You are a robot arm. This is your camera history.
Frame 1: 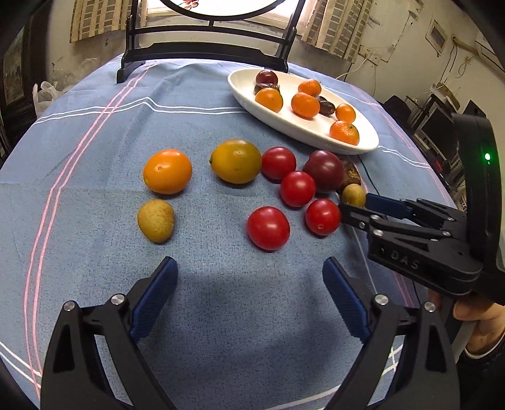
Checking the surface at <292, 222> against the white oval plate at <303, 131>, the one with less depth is the surface at <292, 222>.
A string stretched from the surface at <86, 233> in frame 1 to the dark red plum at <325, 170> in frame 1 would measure 202 mm.
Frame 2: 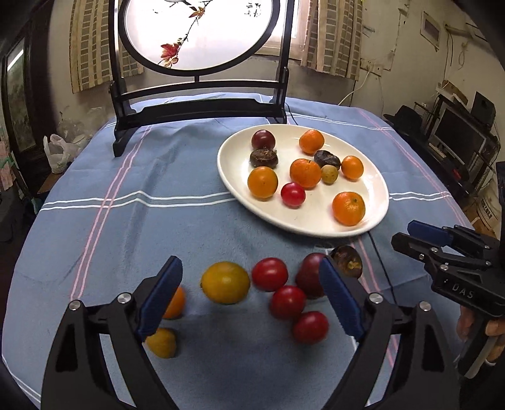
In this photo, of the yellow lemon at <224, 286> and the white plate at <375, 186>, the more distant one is the white plate.
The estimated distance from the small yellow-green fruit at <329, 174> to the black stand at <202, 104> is 283 mm.
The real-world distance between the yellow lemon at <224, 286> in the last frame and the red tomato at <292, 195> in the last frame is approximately 131 mm.
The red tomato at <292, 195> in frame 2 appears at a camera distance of 223 mm.
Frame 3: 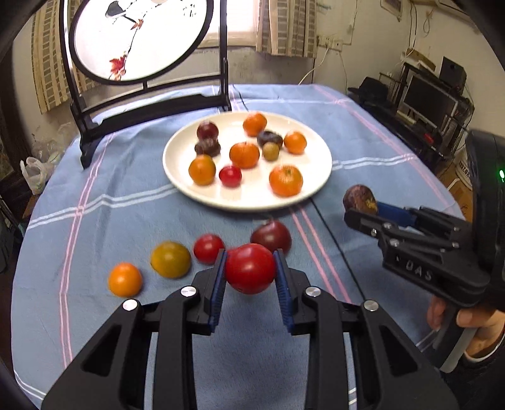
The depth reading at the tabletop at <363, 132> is 401 mm.
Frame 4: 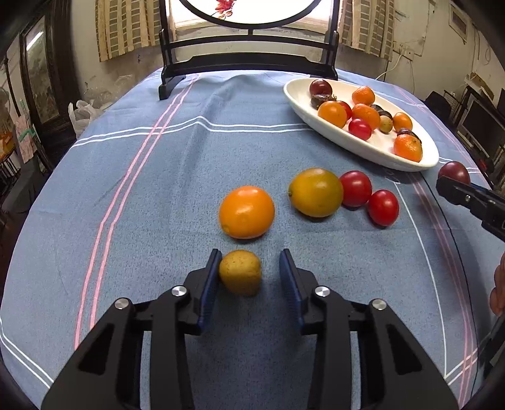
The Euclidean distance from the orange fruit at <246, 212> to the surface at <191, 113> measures 198 mm.
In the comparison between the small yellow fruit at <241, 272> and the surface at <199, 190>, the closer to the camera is the small yellow fruit at <241, 272>.
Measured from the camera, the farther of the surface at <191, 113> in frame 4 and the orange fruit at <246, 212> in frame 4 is the surface at <191, 113> in frame 4.
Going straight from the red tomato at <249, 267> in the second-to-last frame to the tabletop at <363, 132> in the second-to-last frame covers 469 mm.
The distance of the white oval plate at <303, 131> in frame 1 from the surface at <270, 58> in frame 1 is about 309 mm.
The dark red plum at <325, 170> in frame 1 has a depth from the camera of 160 mm.
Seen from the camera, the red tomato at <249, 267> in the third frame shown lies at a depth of 101 mm.
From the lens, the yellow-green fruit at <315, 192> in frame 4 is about 127 mm away.
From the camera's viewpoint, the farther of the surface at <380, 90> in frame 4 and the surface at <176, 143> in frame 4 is the surface at <380, 90> in frame 4.
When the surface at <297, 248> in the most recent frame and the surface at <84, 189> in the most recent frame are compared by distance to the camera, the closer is the surface at <297, 248> in the most recent frame.
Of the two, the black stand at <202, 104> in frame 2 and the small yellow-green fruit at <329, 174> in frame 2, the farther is the black stand.
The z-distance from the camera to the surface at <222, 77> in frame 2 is 877 mm.
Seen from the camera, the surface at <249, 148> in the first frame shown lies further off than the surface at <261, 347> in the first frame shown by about 54 mm.
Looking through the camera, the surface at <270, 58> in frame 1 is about 347 mm away.
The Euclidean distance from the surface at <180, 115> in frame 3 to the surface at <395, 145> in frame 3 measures 553 mm.
